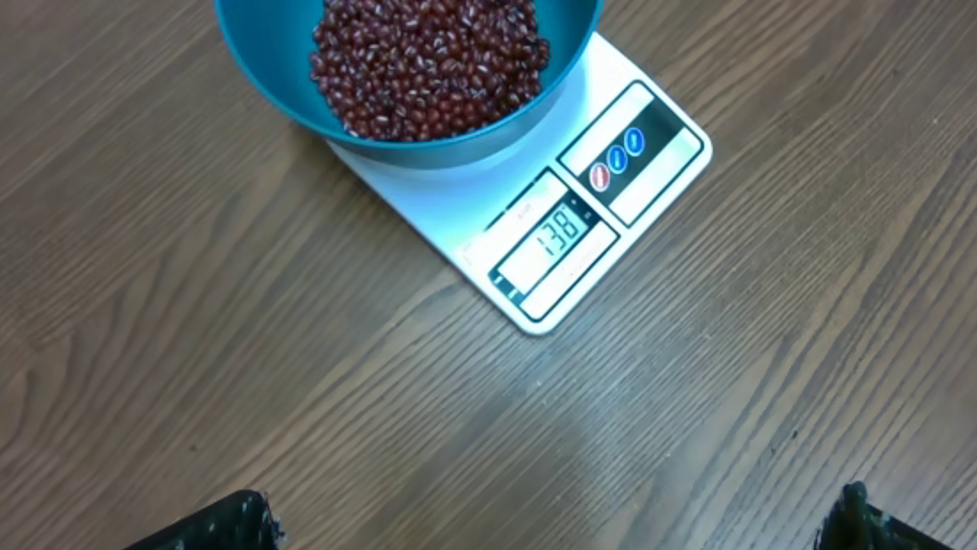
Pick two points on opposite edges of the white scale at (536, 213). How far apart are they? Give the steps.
Real span ≈ 15.2 cm
Edges: (435, 246), (619, 51)
Apparent span = √((619 − 435)² + (246 − 51)²) = 268 px
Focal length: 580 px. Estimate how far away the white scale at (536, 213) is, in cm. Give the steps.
Depth = focal length × real span ÷ apparent span = 580 × 15.2 ÷ 268 = 32.9 cm
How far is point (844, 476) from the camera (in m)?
0.32
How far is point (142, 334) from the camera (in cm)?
31.9
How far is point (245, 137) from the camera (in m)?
0.34
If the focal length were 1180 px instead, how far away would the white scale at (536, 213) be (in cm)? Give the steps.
Depth = focal length × real span ÷ apparent span = 1180 × 15.2 ÷ 268 = 66.9 cm
